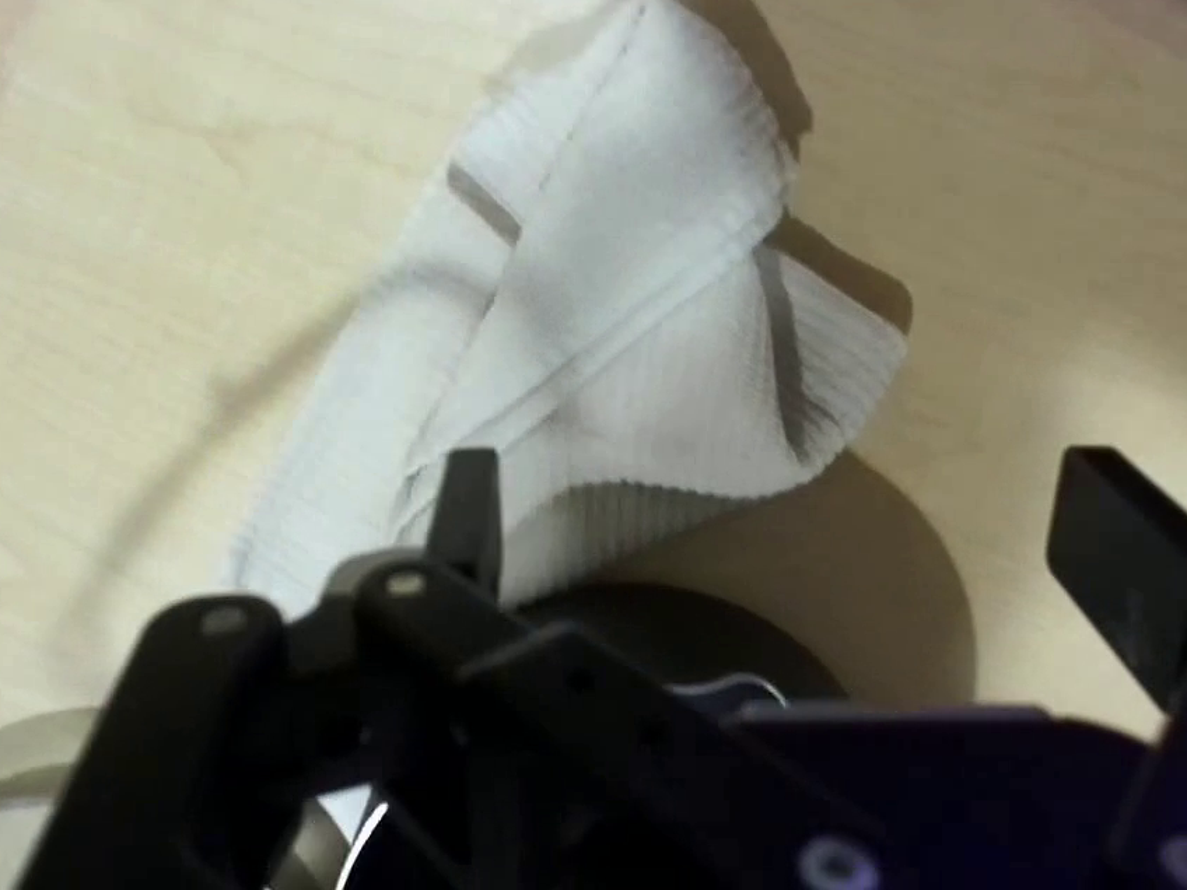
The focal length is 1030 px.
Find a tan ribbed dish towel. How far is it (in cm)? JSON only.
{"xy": [587, 332], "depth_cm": 36.3}
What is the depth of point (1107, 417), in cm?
39.7
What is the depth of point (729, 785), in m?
0.08
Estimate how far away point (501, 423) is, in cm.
37.0
